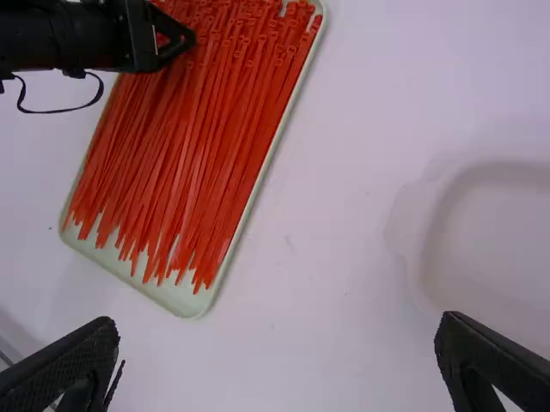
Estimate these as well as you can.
Where does the white container located at [490, 241] sit laterally compared with the fingertips? Give it in meters. No need to be exact. Digits only. Positive means right.
0.17

Camera distance of the white container located at [490, 241]? Give it in meters. No need to be exact. Digits only.
0.27

